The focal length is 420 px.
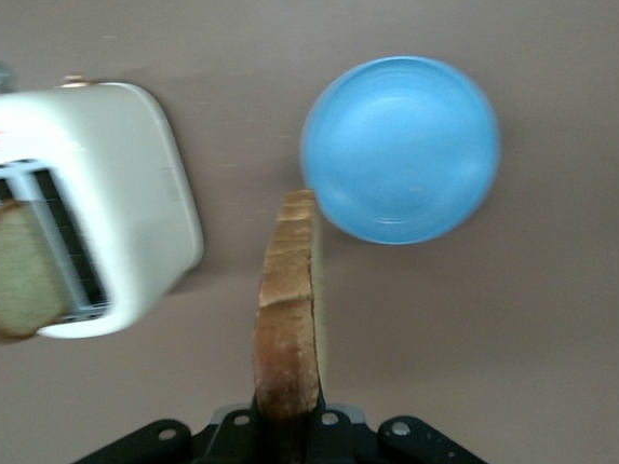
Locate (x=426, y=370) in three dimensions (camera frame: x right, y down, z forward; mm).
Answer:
(157, 186, 559)

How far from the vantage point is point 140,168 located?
40.7 cm

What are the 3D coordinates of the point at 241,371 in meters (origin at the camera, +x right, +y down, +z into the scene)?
(-0.096, 0.198, 0.596)

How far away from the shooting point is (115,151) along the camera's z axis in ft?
1.22

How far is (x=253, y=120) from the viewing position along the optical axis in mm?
466

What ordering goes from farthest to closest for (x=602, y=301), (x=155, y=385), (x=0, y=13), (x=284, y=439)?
(x=155, y=385)
(x=602, y=301)
(x=0, y=13)
(x=284, y=439)

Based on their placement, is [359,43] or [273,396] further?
[359,43]

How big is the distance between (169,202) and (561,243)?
0.45 meters

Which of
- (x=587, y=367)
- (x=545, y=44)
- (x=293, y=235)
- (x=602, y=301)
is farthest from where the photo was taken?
(x=587, y=367)

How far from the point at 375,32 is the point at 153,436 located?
1.365ft

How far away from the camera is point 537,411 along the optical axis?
56.3 cm

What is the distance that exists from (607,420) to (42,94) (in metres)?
0.75

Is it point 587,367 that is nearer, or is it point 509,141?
point 509,141

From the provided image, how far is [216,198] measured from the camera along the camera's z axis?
0.50 meters

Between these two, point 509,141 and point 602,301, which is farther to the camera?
point 602,301

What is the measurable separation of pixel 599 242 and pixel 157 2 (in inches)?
21.73

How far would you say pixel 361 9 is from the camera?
41.3 centimetres

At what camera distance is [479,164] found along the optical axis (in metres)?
0.44

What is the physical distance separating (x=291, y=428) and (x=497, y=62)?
0.42 meters

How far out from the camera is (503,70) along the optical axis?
418 millimetres

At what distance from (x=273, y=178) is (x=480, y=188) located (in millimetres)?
229

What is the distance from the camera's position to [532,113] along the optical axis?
1.409 feet

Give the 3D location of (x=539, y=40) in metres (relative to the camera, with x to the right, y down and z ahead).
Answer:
(0.228, -0.190, 0.404)
